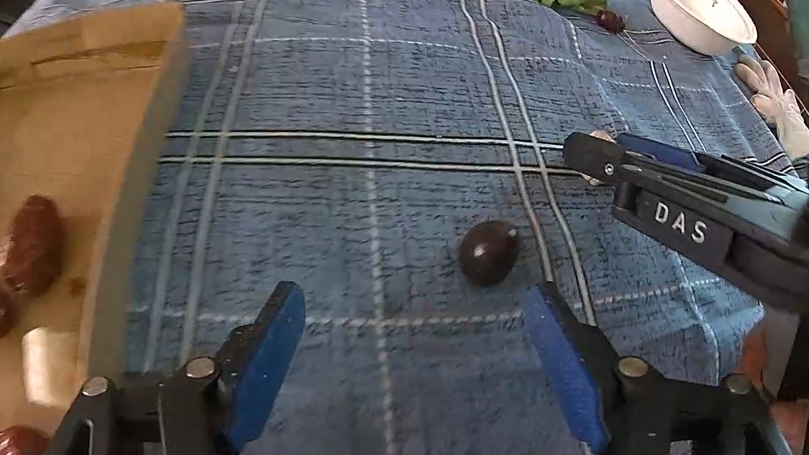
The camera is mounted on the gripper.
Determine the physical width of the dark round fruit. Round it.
0.02 m.
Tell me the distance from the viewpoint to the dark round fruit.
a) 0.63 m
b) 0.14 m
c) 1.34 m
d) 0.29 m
b
